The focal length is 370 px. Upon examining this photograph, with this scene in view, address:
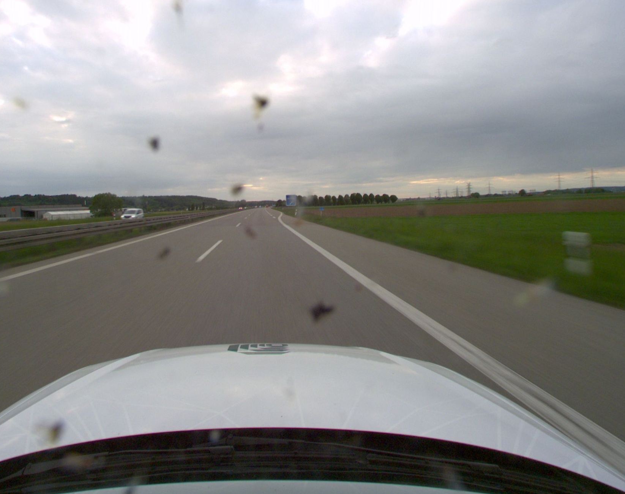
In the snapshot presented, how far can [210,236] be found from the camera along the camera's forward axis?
1788 cm

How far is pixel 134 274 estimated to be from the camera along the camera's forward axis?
315 inches

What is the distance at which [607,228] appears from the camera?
31511 millimetres

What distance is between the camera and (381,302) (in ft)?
20.1

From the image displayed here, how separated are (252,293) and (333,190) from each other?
1352 inches

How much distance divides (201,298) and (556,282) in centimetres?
633

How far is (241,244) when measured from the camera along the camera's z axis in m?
14.5

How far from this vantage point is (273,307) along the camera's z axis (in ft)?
18.7

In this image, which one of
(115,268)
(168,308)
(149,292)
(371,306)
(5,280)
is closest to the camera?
(168,308)

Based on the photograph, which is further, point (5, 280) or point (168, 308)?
point (5, 280)

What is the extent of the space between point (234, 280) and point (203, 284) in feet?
2.38

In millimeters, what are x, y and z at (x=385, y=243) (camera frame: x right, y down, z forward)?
(2755, -219, 15414)

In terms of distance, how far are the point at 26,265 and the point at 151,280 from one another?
461 cm

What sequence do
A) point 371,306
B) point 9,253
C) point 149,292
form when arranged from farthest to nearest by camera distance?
point 9,253 > point 149,292 > point 371,306

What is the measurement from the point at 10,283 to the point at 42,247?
529 cm

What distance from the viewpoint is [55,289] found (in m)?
6.47

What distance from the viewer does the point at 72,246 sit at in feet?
42.5

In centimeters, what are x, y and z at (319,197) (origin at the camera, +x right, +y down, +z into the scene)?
(46, -531, 4007)

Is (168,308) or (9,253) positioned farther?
(9,253)

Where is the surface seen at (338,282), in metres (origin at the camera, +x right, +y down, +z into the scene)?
(0.43, 0.67, 7.53)

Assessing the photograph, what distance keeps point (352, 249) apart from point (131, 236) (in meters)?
11.8

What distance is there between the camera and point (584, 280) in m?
7.10

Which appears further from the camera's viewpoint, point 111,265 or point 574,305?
point 111,265
